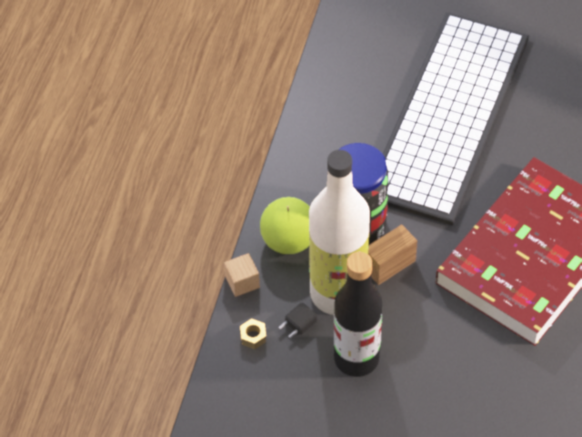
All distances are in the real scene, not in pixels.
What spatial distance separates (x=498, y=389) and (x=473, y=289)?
13.8 centimetres

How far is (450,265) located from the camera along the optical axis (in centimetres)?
227.1

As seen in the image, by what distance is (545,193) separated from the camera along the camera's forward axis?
233.4 centimetres

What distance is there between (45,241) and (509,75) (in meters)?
1.04

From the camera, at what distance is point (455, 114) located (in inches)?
95.83

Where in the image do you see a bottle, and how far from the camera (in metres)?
[336, 231], 2.110 metres

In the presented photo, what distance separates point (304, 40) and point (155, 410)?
0.87 metres

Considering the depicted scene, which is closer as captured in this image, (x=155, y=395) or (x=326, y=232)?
(x=326, y=232)

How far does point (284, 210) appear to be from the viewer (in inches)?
89.70

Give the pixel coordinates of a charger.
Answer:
(299, 319)

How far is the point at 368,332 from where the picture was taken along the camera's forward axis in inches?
83.73

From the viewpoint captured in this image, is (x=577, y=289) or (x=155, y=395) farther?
(x=155, y=395)

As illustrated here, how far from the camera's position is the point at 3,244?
3.13 m

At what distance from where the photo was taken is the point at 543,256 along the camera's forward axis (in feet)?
7.47

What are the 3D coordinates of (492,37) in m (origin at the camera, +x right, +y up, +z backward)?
(0.299, 0.268, -2.517)

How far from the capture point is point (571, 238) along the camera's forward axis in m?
2.29

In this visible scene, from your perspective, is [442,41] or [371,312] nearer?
[371,312]

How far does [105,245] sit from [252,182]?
11.90 inches

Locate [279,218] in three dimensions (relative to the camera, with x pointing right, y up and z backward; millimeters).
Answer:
(-15, -1, -2274)
